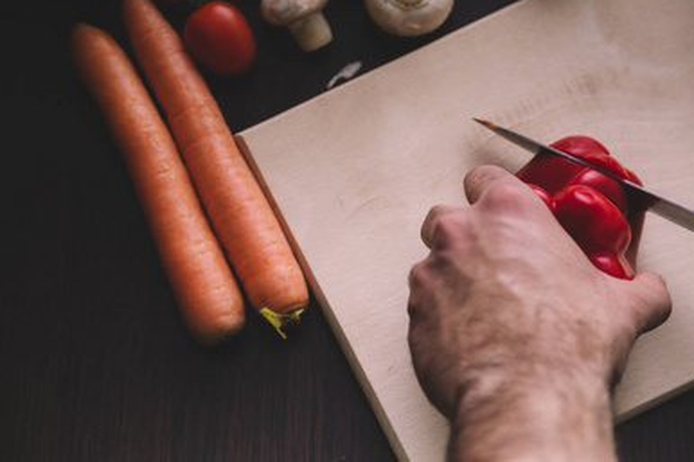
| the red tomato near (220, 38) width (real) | 0.04 m |
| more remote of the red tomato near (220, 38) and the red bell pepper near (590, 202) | The red tomato |
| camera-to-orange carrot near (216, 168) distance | 0.56 m |
